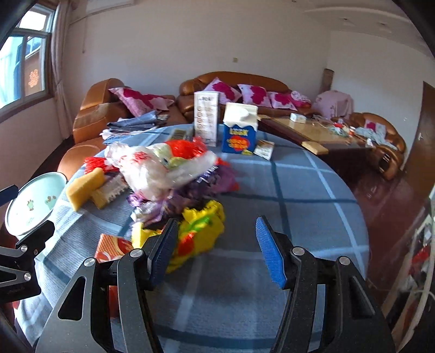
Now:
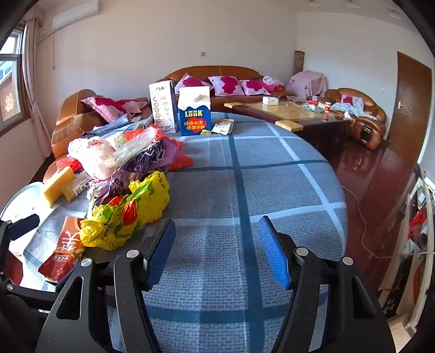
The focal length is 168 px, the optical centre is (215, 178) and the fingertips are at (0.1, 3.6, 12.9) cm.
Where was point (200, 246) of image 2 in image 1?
[251, 281]
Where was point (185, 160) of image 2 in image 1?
[231, 184]
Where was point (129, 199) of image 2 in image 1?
[185, 230]
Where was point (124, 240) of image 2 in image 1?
[173, 269]
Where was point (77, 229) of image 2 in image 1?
[118, 251]
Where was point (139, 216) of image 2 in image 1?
[195, 248]
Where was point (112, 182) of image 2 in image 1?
[164, 207]
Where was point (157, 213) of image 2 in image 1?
[210, 244]
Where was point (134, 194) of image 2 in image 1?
[191, 225]
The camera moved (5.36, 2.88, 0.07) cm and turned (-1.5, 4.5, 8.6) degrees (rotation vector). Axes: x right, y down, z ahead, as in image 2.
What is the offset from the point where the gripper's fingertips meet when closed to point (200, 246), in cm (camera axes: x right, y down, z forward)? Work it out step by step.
Same point in image 1: (251, 281)
Lens distortion: too large to triangulate
Estimated depth ≈ 14.6 cm
Right of the camera ≈ -1.4 cm
Down from the camera ≈ 6.4 cm
Offset = (right, down, depth) - fingertips = (-1.4, 6.4, 14.6) - (0.1, 3.6, 12.9) = (-1.5, 2.8, 1.7) cm
Between the fingers? no
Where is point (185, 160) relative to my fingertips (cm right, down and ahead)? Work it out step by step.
Same point in image 1: (231, 184)
Lens distortion: small
Corrected for the turn = (231, 184) rotated by (1.5, -4.5, -8.6) degrees = (218, 178)
Shift in x = 218 - 185 = 33 px
Pixels from centre = 218 - 215 = 3 px
Depth = (focal length · move right - pixels from centre · move ahead) / shift = (168 · 5.36 - 3 · 0.07) / 33 = (900.48 - 0.21) / 33 = 900.27 / 33 = 27.3 cm
Right of the camera = (x - centre x) · depth / focal length = (185 - 215) · 27.3 / 168 = -4.9 cm
Down from the camera = (y - centre y) · depth / focal length = (160 - 178) · 27.3 / 168 = -2.9 cm
Offset = (right, down, depth) - fingertips = (-4.9, -2.9, 27.3) - (0.1, 3.6, 12.9) = (-5.0, -6.5, 14.4) cm
Between the fingers? no
